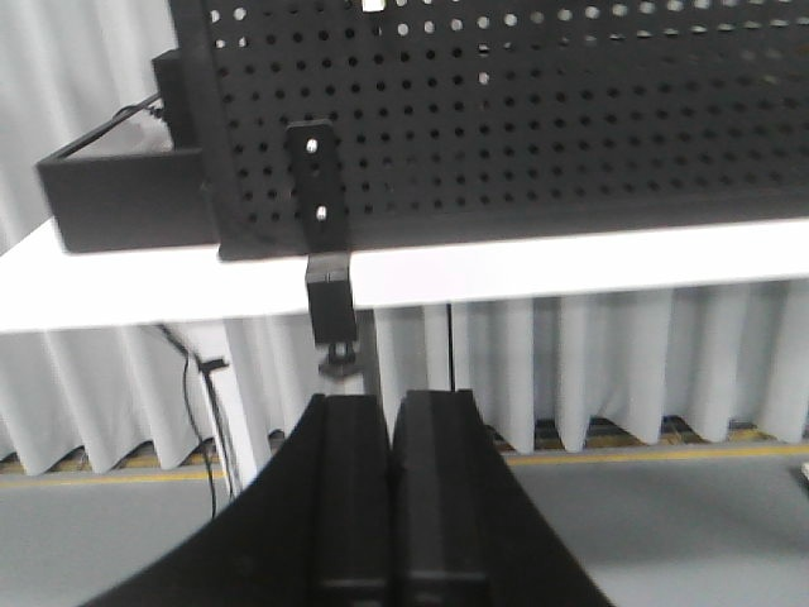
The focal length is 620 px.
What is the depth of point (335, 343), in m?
0.443
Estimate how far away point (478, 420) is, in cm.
10.6
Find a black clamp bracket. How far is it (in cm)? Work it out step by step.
Pixel: (310, 139)
Opposite edges: (309, 122), (343, 377)
Apparent size = sqrt((343 - 309)^2 + (377 - 122)^2) = 257 px
Actual size ≈ 18.2 cm
Depth = focal length * actual size / apparent size = 620 * 18.2 / 257 = 43.9 cm
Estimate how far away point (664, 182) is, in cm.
42.5
